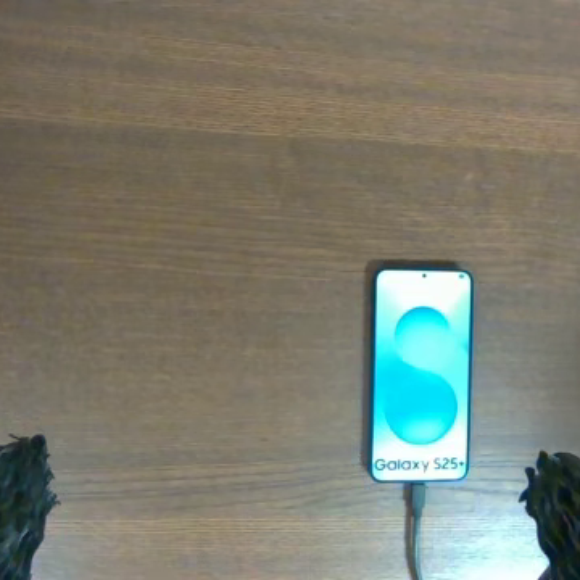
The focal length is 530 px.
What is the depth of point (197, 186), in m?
0.38
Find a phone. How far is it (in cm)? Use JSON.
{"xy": [422, 297], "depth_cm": 38.9}
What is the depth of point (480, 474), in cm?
40.4
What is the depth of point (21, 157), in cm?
36.7
